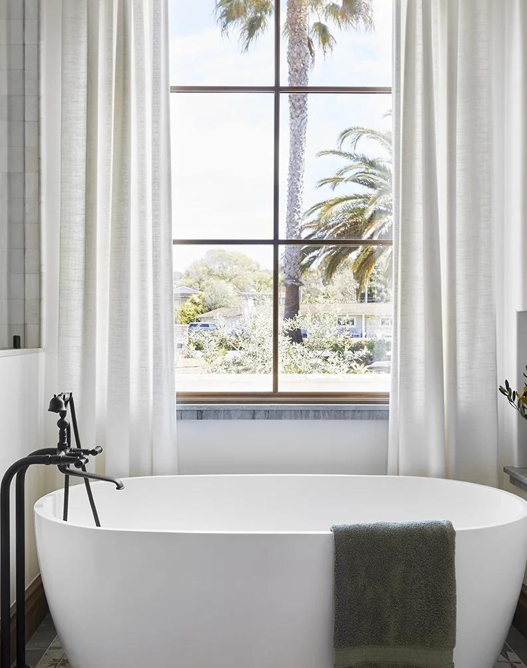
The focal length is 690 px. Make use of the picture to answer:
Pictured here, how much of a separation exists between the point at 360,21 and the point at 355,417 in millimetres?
1740

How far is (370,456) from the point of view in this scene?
2.91m

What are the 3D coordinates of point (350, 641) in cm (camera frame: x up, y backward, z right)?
(-84, -186, 24)

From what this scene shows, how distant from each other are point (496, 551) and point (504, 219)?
1439 millimetres

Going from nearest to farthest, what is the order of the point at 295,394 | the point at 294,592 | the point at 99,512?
the point at 294,592
the point at 99,512
the point at 295,394

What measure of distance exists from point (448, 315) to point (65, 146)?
1.66 metres

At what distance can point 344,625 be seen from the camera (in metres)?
1.87

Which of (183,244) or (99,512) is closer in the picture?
(99,512)

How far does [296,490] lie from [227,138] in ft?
5.10

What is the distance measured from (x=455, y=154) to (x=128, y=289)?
140 cm

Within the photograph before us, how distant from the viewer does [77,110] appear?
2.73 m

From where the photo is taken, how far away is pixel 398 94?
2741 millimetres

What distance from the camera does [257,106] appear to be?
121 inches

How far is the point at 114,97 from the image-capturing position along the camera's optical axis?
2722mm

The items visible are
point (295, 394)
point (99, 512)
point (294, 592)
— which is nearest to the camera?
point (294, 592)

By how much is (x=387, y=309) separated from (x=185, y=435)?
104 cm

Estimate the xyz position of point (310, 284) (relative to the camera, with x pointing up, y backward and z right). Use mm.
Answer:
(219, -3045, 209)

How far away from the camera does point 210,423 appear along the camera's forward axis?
2913 mm

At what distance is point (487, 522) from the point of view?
2.41 meters

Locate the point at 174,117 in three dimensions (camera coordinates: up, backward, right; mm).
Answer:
(963, -3066, -394)

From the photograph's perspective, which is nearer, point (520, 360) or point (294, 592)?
point (294, 592)

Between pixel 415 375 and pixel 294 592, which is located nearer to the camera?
pixel 294 592

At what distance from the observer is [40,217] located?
2807 mm
